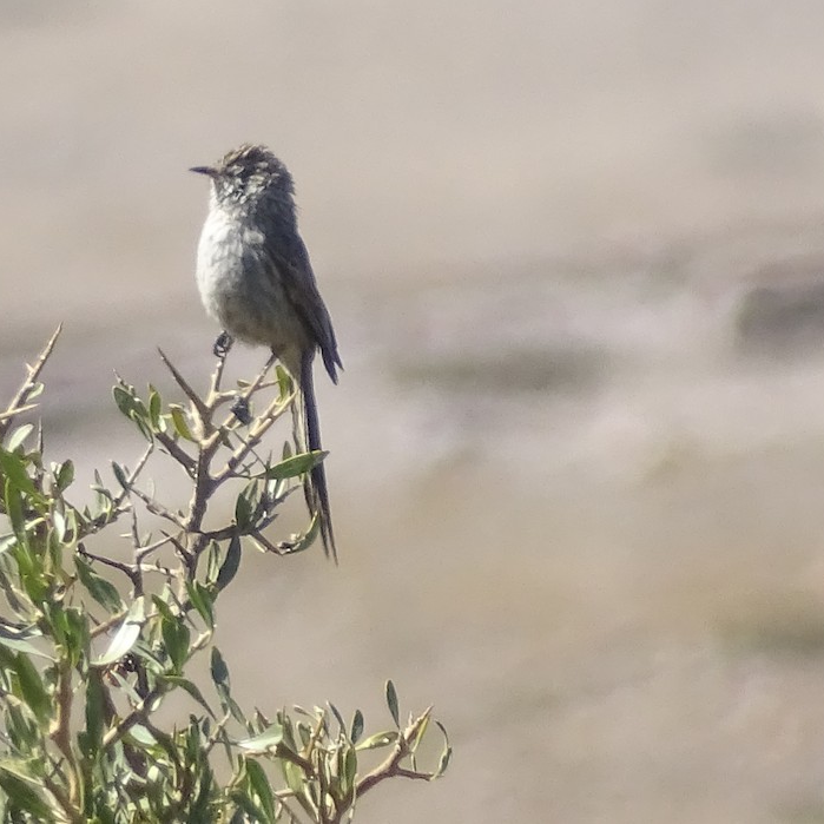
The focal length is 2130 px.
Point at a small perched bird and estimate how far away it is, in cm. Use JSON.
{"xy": [267, 284], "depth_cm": 75.7}
